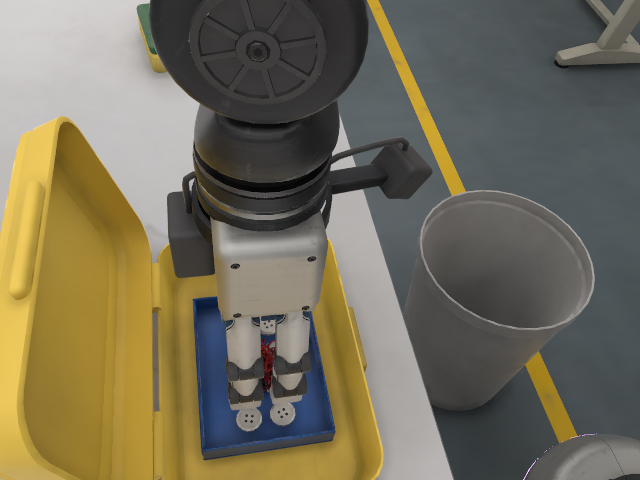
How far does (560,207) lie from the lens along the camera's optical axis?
1792mm

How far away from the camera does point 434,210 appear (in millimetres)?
1164

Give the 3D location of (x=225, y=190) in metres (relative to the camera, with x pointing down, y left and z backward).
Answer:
(-0.021, 0.040, -0.252)

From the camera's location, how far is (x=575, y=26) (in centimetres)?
248.1

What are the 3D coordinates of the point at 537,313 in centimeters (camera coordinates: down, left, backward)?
(16.0, -47.3, -127.9)

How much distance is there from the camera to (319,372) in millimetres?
433

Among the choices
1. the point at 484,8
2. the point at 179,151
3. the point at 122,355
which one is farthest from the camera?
the point at 484,8

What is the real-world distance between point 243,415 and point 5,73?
18.71 inches

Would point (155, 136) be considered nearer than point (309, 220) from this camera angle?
No

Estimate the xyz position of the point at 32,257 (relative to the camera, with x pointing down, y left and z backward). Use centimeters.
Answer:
(0.8, 13.5, -27.5)

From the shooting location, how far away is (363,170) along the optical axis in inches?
12.38

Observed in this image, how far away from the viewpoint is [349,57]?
0.191m

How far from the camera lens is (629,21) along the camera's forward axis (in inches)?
85.04

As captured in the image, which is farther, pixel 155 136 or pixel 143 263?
pixel 155 136

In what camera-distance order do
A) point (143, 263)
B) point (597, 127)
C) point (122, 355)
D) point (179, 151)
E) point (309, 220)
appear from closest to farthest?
point (309, 220) < point (122, 355) < point (143, 263) < point (179, 151) < point (597, 127)

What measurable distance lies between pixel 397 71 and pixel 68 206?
1.927 m

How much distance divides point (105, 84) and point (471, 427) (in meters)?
1.072

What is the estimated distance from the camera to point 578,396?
1397mm

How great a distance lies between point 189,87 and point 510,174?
1.794m

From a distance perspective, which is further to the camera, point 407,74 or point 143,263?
point 407,74

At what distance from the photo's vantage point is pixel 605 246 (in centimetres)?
170.8

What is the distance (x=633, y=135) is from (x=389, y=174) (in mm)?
2054

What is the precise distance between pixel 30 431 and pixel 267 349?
18.4cm
